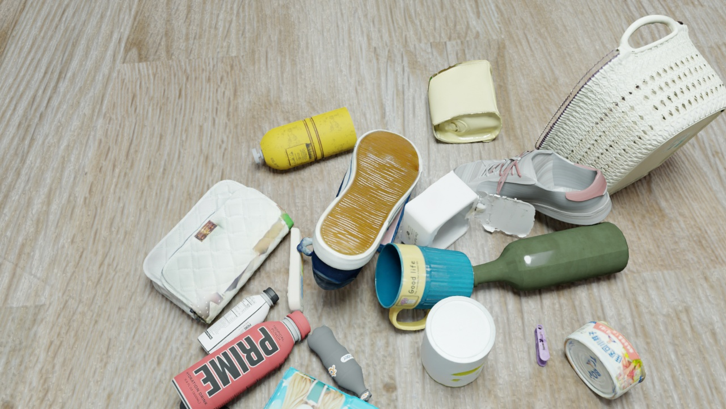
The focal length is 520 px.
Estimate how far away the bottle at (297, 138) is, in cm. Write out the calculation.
Edges: (253, 156), (354, 126)
Real size parallel to the image plane ≈ 17.1 cm
Apparent size = √((354 - 253)² + (156 - 126)²) = 105 px
Distance = focal length · real size / apparent size = 520 · 17.1 / 105 = 84.7 cm
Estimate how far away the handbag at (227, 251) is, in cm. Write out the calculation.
Edges: (261, 192), (168, 299)
Real size parallel to the image plane ≈ 20.3 cm
Apparent size = √((261 - 168)² + (299 - 192)²) = 142 px
Distance = focal length · real size / apparent size = 520 · 20.3 / 142 = 74.3 cm
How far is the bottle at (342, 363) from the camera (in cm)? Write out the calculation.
Edges: (314, 329), (367, 401)
Real size parallel to the image plane ≈ 11.5 cm
Apparent size = √((367 - 314)² + (401 - 329)²) = 89 px
Distance = focal length · real size / apparent size = 520 · 11.5 / 89 = 67.2 cm
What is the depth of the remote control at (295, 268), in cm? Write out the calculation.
Edges: (295, 227), (295, 310)
Real size parallel to the image plane ≈ 11.9 cm
Apparent size = 310 - 227 = 83 px
Distance = focal length · real size / apparent size = 520 · 11.9 / 83 = 74.6 cm
